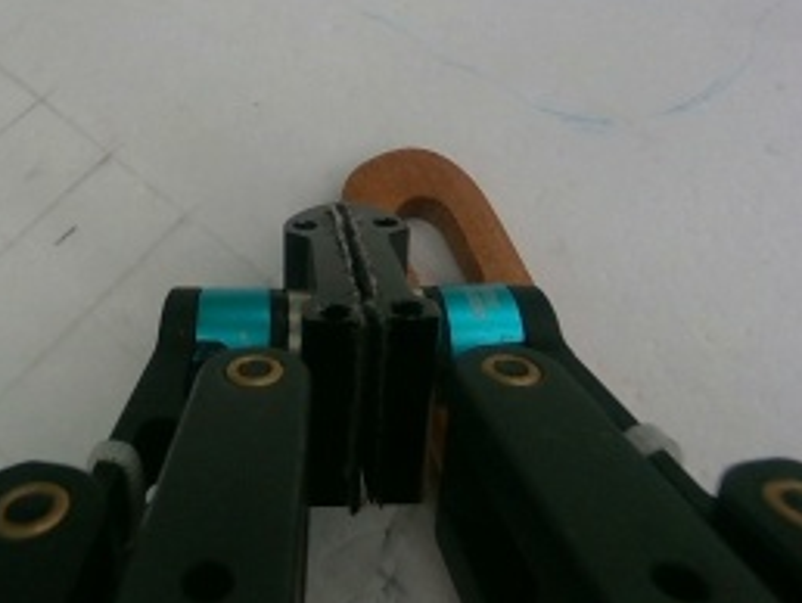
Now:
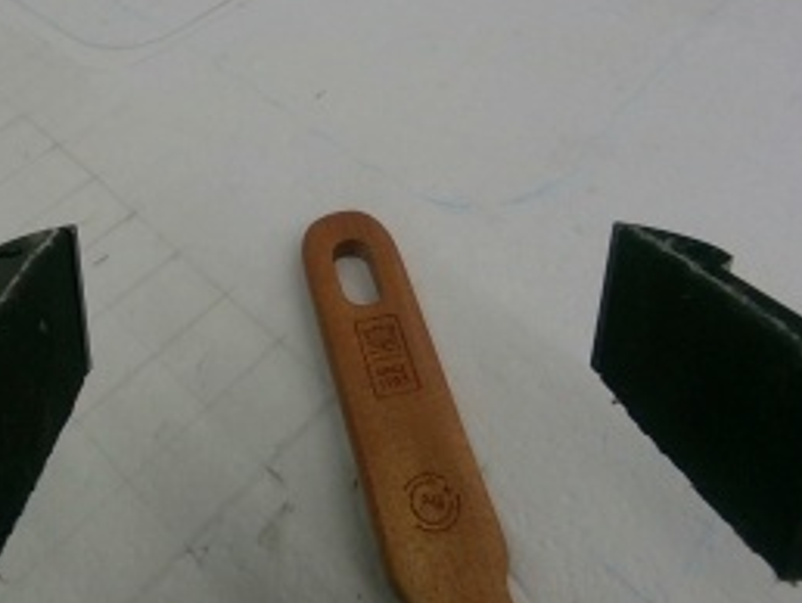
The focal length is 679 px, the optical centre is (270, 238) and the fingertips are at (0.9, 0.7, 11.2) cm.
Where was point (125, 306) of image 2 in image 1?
[109, 311]
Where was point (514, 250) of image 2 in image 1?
[687, 185]
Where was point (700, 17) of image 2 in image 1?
out of view
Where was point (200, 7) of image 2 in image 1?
out of view
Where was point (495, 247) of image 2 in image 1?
[659, 181]
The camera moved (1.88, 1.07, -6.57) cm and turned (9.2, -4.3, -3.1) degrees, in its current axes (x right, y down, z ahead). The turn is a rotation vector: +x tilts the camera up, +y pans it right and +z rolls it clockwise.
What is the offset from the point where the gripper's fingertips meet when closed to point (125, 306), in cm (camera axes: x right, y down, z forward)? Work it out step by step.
Same point in image 1: (109, 311)
Lens distortion: small
Without the rotation = (109, 311) rotated by (-9.2, 4.3, 3.1) degrees = (151, 414)
Disparity in y = 414 - 306 = 108 px
Pixels from centre = 414 - 238 = 176 px
Depth = (focal length * move down - pixels from centre * move ahead) / disparity = (679 * 1.07 - 176 * (-6.57)) / 108 = (726.53 - (-1156.32)) / 108 = 1882.85 / 108 = 17.4 cm
Right of the camera = (x - centre x) * depth / focal length = (125 - 270) * 17.4 / 679 = -3.7 cm
Down from the camera = (y - centre y) * depth / focal length = (306 - 238) * 17.4 / 679 = 1.7 cm
From the fingertips = (right, down, depth) - fingertips = (-3.7, 1.7, 17.4) - (0.9, 0.7, 11.2) = (-4.6, 1.0, 6.2) cm
Is that point where the fingertips would close? no
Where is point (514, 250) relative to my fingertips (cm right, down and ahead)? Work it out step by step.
Same point in image 1: (687, 185)
Lens distortion: small
Without the rotation = (687, 185) rotated by (-9.2, 4.3, 3.1) degrees = (762, 320)
Disparity in x = 762 - 514 = 248 px
Pixels from centre = 762 - 270 = 492 px
Depth = (focal length * move right - pixels from centre * move ahead) / disparity = (679 * 1.88 - 492 * (-6.57)) / 248 = (1276.52 - (-3232.44)) / 248 = 4508.96 / 248 = 18.2 cm
Right of the camera = (x - centre x) * depth / focal length = (514 - 270) * 18.2 / 679 = 6.5 cm
Down from the camera = (y - centre y) * depth / focal length = (250 - 238) * 18.2 / 679 = 0.3 cm
From the fingertips = (right, down, depth) - fingertips = (6.5, 0.3, 18.2) - (0.9, 0.7, 11.2) = (5.6, -0.4, 7.0) cm
Is that point where the fingertips would close? no
